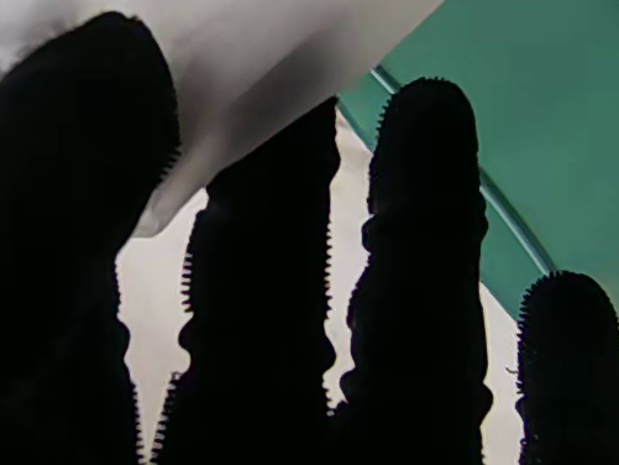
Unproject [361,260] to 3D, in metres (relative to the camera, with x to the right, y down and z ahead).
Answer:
(0.046, 0.025, 0.680)

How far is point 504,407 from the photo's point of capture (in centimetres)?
59.9

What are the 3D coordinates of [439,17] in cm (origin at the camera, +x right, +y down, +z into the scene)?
(4.8, -8.2, 26.1)

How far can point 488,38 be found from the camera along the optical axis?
251mm

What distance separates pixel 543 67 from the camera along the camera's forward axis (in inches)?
9.43

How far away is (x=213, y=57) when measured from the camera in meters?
0.118

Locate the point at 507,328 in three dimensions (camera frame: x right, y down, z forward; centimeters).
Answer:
(16.3, 8.0, 61.9)

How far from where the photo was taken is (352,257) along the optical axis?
683 mm

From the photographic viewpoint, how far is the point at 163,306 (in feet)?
2.362

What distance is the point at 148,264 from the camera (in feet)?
2.441

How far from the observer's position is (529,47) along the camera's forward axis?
0.803 ft

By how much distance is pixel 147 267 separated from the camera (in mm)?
743
